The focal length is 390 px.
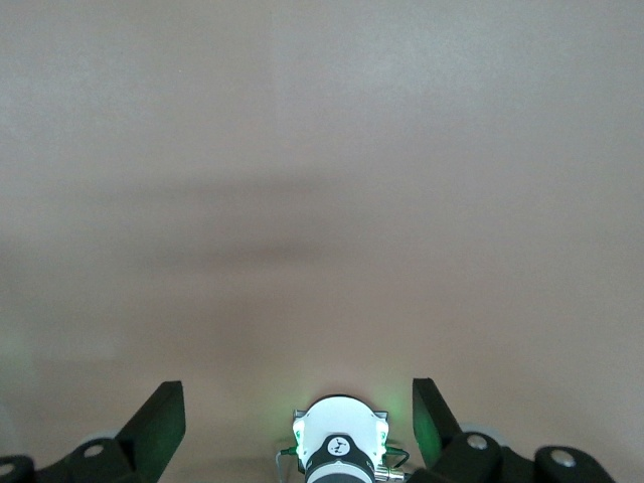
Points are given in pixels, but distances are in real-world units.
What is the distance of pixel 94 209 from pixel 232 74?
1.114 ft

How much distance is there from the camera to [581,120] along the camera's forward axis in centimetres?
57.7

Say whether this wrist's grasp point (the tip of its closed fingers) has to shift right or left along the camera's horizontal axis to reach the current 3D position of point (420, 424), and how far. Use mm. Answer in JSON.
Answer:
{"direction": "right", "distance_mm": 45}

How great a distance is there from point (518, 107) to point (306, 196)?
0.350m

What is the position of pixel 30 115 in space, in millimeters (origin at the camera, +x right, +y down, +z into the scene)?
(-478, -208, 628)

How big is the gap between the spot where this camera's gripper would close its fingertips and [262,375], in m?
0.644

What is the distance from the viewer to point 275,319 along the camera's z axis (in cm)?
72.2

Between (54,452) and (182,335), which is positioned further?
(54,452)

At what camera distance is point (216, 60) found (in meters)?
0.584

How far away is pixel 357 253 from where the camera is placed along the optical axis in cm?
66.9

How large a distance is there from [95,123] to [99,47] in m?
0.114

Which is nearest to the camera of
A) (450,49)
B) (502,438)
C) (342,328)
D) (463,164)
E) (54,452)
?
(450,49)

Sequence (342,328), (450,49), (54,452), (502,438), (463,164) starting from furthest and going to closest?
1. (54,452)
2. (502,438)
3. (342,328)
4. (463,164)
5. (450,49)

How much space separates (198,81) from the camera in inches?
23.40

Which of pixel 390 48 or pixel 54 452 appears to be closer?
pixel 390 48

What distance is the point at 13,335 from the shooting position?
0.770m

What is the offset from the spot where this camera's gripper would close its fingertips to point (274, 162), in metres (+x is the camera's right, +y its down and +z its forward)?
(-0.070, -0.190, 0.464)

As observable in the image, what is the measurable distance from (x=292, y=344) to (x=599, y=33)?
68.7cm

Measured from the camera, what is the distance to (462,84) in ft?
1.877

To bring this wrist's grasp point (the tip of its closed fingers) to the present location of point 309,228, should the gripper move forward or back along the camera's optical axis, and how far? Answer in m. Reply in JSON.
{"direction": "forward", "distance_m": 0.496}

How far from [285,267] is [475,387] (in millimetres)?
432

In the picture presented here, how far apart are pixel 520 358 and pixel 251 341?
504 millimetres

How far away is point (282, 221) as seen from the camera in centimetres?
65.9

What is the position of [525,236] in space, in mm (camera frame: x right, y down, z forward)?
(333, -10, 641)

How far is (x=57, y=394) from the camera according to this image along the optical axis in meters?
0.813

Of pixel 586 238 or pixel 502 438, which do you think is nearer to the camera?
pixel 586 238

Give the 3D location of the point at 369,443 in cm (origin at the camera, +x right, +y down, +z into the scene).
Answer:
(8.1, 35.7, 69.0)
